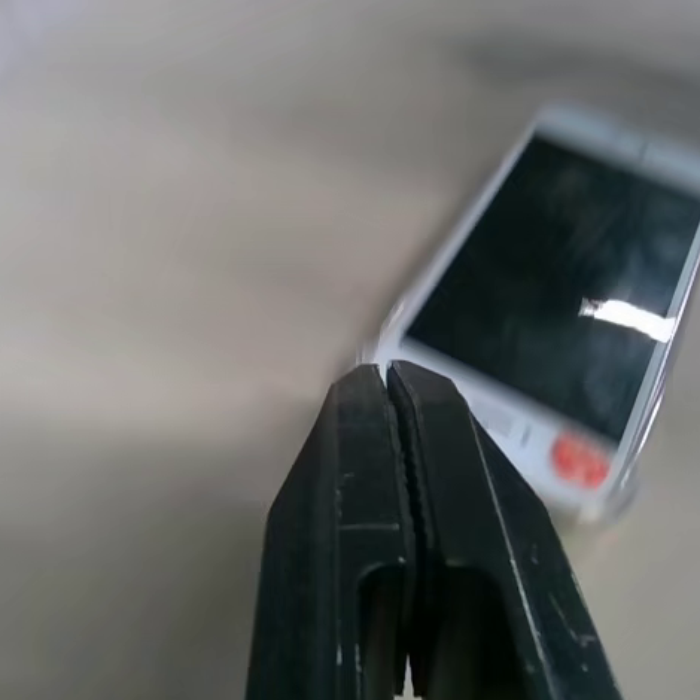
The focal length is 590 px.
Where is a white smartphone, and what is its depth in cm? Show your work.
Location: (548, 304)
Endpoints: (469, 209), (671, 359)
Apparent size = √((671 − 469)² + (359 − 209)²) = 252 px
Actual size ≈ 6.3 cm
Distance from the camera = focal length × actual size / apparent size = 590 × 6.3 / 252 = 14.8 cm
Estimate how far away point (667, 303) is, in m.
0.145
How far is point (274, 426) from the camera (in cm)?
11.9
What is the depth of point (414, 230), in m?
0.156
